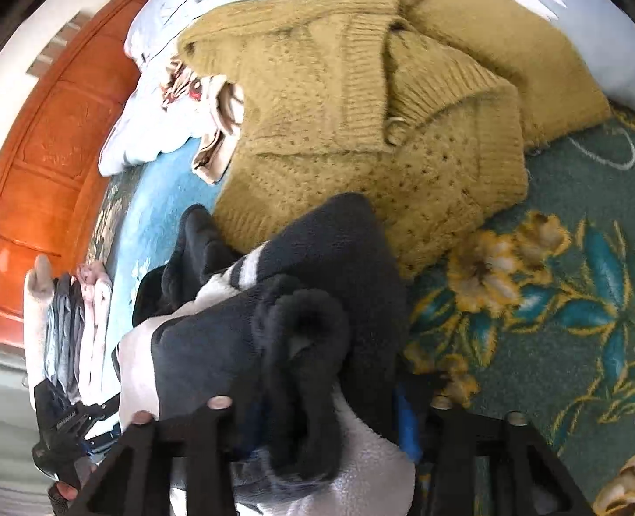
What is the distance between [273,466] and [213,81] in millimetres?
338

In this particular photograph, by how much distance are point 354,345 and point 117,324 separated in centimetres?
50.7

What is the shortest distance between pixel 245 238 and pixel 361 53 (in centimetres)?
14.8

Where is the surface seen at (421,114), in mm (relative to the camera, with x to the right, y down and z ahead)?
(56, -80, 125)

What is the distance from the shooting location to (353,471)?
0.069 metres

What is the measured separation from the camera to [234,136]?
0.902 ft

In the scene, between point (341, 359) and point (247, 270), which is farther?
point (247, 270)

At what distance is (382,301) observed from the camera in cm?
10.2

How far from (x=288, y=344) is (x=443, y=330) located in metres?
0.076

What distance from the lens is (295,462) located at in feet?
0.231

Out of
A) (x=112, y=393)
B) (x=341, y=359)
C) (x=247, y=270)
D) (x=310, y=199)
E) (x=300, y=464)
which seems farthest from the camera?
(x=112, y=393)

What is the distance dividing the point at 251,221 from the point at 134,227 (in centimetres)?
41.8

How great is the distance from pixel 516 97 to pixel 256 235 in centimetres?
18.9

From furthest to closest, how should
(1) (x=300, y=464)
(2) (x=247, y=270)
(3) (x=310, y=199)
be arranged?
(3) (x=310, y=199), (2) (x=247, y=270), (1) (x=300, y=464)

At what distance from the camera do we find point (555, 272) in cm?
9.2

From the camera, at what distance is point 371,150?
138 mm

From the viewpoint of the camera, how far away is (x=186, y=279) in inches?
7.84

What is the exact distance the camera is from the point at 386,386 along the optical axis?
92mm

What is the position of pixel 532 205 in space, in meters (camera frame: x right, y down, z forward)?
(0.111, -0.030, 0.105)

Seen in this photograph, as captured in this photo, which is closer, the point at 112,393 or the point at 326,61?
the point at 326,61

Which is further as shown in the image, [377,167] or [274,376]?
[377,167]

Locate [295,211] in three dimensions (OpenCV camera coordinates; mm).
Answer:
(-14, -29, 168)

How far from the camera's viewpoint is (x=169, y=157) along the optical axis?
0.435 meters
